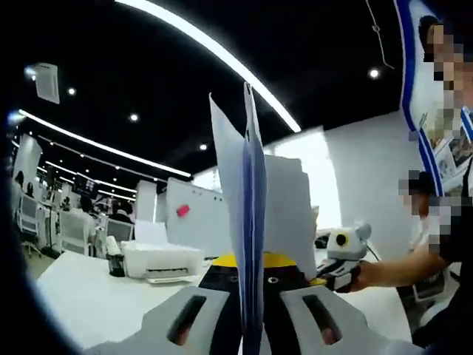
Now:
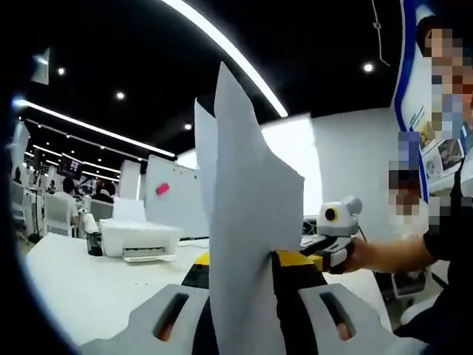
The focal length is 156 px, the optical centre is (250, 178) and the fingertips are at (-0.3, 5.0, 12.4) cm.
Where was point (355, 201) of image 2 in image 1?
[364, 226]
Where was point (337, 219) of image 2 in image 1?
[347, 244]
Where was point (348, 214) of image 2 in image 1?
[358, 239]
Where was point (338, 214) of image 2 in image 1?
[348, 239]
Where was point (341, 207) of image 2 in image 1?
[351, 232]
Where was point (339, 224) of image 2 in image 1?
[349, 249]
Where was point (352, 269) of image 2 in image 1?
[358, 289]
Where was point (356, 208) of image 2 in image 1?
[365, 233]
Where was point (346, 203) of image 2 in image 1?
[356, 228]
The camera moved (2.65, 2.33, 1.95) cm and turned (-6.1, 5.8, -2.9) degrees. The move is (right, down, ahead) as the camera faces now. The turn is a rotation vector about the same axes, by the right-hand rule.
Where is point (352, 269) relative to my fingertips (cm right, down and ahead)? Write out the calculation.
Match in image 1: (358, 289)
Lens distortion: too large to triangulate
Depth by eye ≈ 22.3 cm
Right of the camera ≈ 20.5 cm
Down from the camera ≈ 18.4 cm
From the fingertips = (right, down, depth) − fingertips = (20.5, 18.4, 22.3) − (-0.3, 5.0, 12.4) = (20.8, 13.4, 9.9) cm
Between the fingers? no
